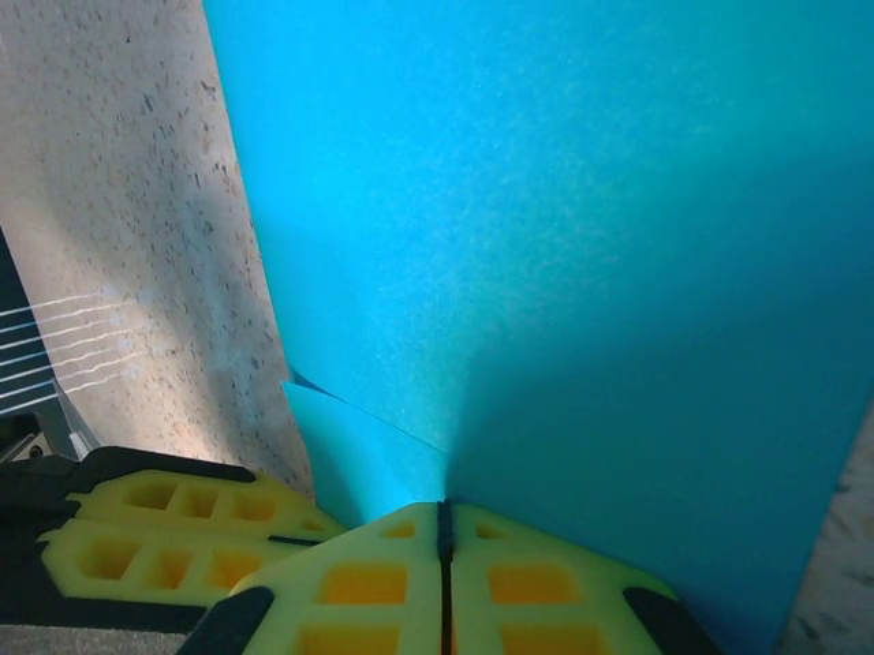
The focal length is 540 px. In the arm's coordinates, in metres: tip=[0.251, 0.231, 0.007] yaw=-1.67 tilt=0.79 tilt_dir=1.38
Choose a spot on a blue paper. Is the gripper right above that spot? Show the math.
Blue paper: at (566, 232)
Going straight down, the gripper lands at: (452, 527)
Offset right in the picture ≈ 0.019 m
Offset up in the picture ≈ 0.055 m
Picture right, in the arm's axes = (cos(yaw), sin(yaw)) = (cos(-1.67), sin(-1.67)) = (-0.099, -0.995)
Picture up, in the arm's axes = (-sin(yaw), cos(yaw)) = (0.995, -0.099)
Move = offset right * picture right + offset up * picture up = 0.019 * (-0.099, -0.995) + 0.055 * (0.995, -0.099) = (0.053, -0.024) m
Goal = tip + move = (0.251, 0.231) + (0.053, -0.024) = (0.304, 0.207) m
Distance to move = sqrt(0.053^2 + (-0.024)^2) = 0.058 m
Lined up (within 0.02 m)? 0.058 >= 0.02, so no
